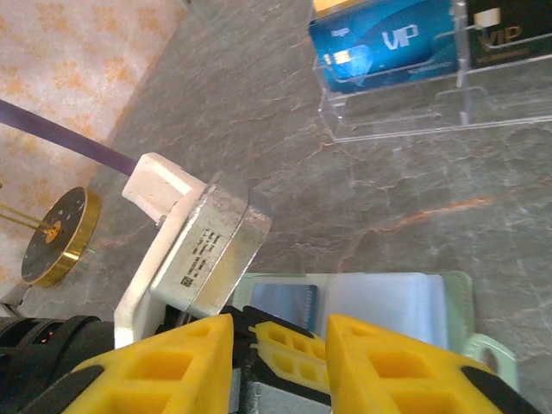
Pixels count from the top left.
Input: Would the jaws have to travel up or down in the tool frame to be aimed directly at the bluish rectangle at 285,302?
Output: down
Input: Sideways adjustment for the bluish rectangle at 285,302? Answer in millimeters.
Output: right by 3 mm
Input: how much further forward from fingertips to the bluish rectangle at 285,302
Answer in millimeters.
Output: 111 mm
